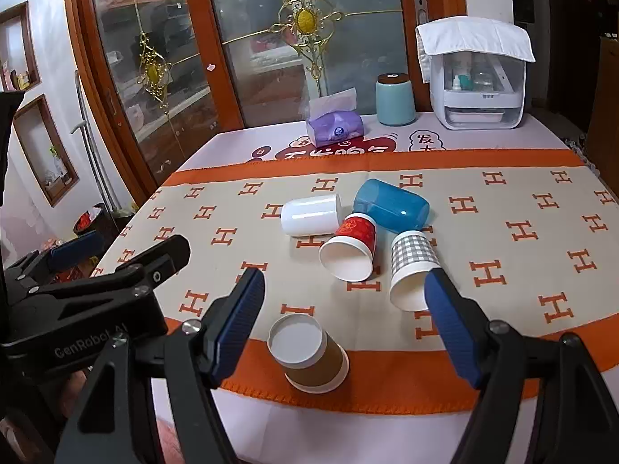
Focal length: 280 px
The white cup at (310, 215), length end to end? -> 98 mm
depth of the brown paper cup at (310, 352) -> 211 mm
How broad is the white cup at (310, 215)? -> 60 mm
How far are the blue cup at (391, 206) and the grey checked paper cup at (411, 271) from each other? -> 138 mm
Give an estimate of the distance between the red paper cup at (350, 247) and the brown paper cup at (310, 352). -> 152 mm
